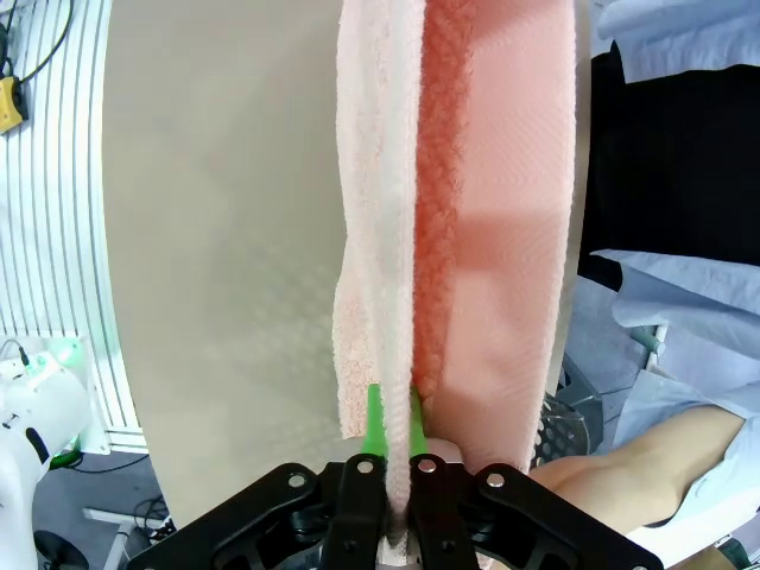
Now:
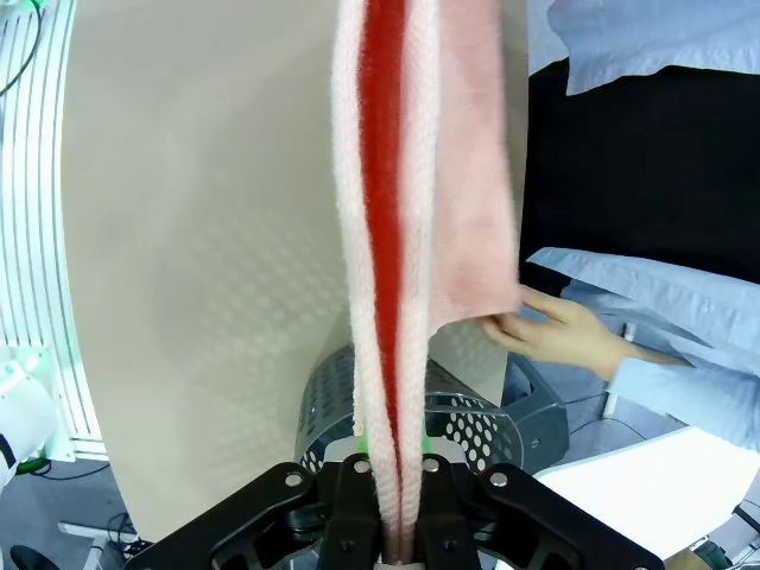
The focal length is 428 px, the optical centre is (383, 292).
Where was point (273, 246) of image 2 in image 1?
[333, 235]
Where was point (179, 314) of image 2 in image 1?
[231, 305]
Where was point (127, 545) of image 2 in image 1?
[153, 531]
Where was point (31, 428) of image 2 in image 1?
[64, 421]
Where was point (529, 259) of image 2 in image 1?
[593, 252]
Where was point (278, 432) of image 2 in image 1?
[330, 427]
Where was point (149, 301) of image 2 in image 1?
[197, 292]
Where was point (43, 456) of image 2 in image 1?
[76, 449]
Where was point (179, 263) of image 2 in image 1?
[232, 252]
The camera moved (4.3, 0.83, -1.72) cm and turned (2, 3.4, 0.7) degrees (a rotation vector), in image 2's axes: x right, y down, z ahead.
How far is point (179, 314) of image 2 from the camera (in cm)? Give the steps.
Match in image 1: (231, 305)
Lens distortion: too large to triangulate
Depth: about 47.9 cm
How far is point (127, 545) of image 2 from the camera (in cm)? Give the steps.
Match in image 1: (153, 531)
Lens distortion: too large to triangulate
Depth: about 144.1 cm
